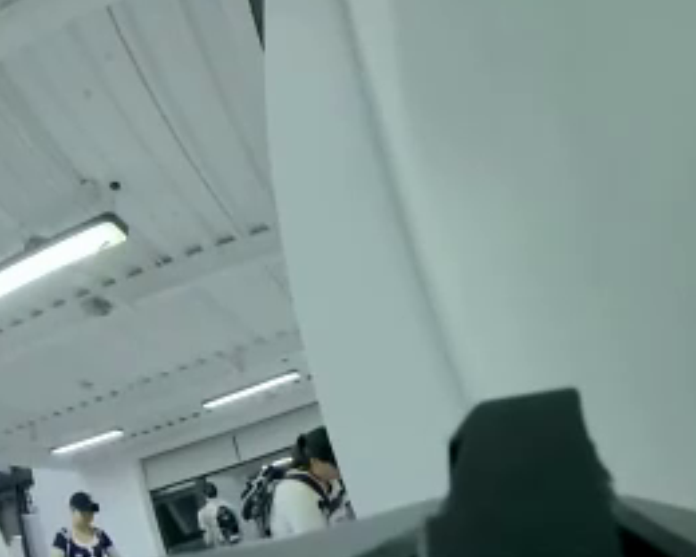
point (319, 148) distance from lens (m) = 0.68
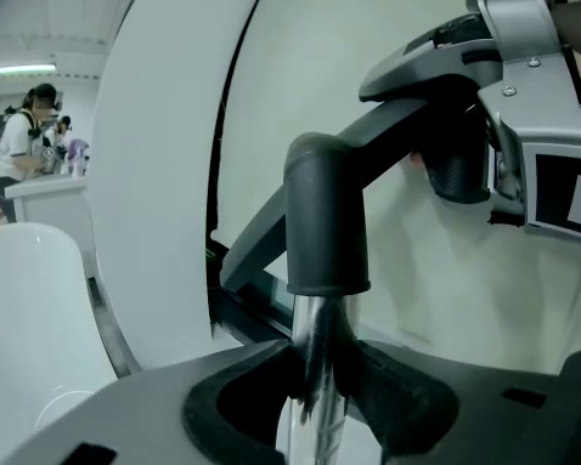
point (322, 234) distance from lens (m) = 0.08
